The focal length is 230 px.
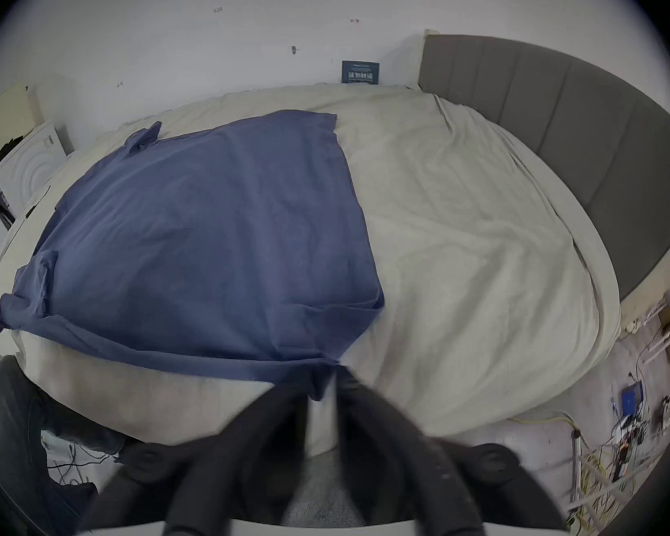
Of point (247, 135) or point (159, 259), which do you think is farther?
point (247, 135)

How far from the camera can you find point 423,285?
188mm

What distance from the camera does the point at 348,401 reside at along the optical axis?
7.5 cm

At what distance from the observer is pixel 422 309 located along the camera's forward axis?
17.6cm

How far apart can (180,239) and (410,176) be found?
299 mm

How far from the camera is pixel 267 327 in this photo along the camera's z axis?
0.165 m

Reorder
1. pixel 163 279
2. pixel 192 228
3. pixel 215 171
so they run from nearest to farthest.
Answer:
pixel 163 279, pixel 192 228, pixel 215 171

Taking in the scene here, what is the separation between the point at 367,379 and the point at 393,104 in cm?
64.4

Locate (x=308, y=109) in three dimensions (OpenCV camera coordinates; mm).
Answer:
(-60, -374, 458)

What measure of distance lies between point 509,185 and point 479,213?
136 millimetres

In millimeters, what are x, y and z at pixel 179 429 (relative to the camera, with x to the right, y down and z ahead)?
(-116, 123, 119)

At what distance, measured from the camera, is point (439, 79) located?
618mm

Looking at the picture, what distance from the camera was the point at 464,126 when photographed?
415 millimetres

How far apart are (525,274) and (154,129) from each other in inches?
30.48

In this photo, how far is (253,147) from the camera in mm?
310

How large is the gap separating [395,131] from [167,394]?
1.634ft

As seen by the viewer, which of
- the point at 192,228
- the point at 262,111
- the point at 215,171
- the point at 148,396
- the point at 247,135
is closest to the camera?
the point at 148,396

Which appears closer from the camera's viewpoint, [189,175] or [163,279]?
[163,279]

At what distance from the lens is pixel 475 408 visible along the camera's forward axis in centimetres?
13.1

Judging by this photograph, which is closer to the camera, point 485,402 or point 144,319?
point 485,402

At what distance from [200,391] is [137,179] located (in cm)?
38.3

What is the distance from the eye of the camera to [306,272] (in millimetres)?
193

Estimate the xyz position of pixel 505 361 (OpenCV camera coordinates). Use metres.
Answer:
(0.144, 0.078, 0.149)
